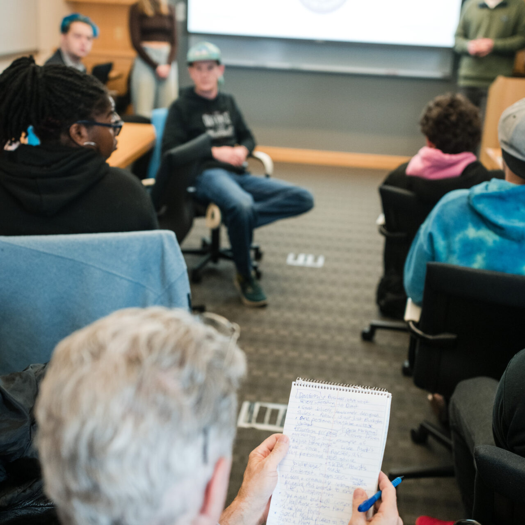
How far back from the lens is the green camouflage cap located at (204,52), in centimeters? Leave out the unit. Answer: 451.4
